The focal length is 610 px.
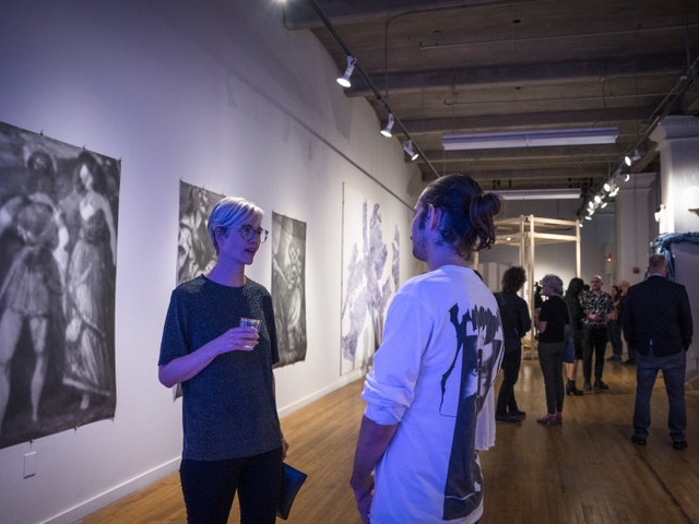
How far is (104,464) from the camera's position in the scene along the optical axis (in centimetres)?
390

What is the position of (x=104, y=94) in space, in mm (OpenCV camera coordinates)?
(-1588, -1085, 3942)

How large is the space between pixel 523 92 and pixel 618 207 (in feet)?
23.7

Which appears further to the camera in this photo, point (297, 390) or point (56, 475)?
point (297, 390)

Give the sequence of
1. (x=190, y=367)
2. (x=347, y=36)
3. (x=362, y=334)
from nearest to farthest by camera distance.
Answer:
(x=190, y=367) < (x=347, y=36) < (x=362, y=334)

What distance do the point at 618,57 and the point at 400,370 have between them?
9.05 meters

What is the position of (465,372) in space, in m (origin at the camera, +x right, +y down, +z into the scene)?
(0.25, 0.24, 1.33)

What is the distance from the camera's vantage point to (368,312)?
35.5 feet

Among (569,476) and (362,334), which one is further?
(362,334)

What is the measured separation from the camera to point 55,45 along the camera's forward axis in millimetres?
3537

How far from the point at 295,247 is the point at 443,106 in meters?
5.43

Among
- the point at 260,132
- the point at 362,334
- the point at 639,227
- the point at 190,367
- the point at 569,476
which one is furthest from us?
the point at 639,227

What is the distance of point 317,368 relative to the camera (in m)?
8.01

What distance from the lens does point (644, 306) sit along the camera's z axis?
569 centimetres

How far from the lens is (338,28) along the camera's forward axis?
26.5 feet

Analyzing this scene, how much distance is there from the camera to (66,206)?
140 inches

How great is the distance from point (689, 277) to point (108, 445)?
954 cm

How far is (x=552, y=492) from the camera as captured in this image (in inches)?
172

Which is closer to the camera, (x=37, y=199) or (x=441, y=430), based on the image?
(x=441, y=430)

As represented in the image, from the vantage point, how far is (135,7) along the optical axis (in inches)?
168

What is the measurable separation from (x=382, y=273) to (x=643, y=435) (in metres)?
6.69

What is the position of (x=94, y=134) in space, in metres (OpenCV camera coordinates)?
(-1.61, -0.81, 3.85)

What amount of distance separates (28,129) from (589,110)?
1048 centimetres
